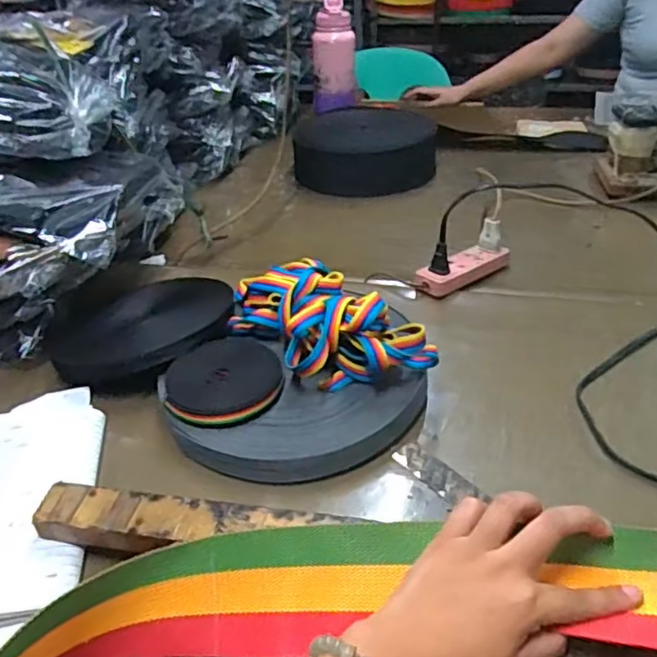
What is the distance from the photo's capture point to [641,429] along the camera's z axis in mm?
550

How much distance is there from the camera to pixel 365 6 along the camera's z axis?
2.233 m

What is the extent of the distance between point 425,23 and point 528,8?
367 millimetres

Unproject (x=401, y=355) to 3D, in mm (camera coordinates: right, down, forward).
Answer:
(64, 23, 534)

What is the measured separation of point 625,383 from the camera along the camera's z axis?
1.976ft

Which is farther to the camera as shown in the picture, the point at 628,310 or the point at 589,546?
the point at 628,310

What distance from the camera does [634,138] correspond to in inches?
37.20

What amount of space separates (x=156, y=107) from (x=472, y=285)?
1.736 ft

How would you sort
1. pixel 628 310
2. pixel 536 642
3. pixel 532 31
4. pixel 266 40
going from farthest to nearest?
pixel 532 31 → pixel 266 40 → pixel 628 310 → pixel 536 642

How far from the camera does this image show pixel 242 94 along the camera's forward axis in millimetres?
1204

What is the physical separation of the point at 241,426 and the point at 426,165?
714mm

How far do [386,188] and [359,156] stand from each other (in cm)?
7.4

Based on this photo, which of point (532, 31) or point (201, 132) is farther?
point (532, 31)

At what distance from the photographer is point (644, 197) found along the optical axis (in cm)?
95.8

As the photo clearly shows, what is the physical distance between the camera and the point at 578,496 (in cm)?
50.1

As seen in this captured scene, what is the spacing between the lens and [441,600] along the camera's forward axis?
328 mm

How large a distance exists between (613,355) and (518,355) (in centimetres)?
9.8

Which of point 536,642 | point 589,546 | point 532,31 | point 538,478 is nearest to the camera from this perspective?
point 536,642

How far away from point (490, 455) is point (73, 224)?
0.463 meters

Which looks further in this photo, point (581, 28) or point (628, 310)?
point (581, 28)

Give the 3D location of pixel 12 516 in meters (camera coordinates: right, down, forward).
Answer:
(-0.250, 0.149, 0.481)

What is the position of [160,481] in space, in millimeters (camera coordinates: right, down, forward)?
(-140, 127, 507)

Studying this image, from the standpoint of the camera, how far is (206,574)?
0.380 m
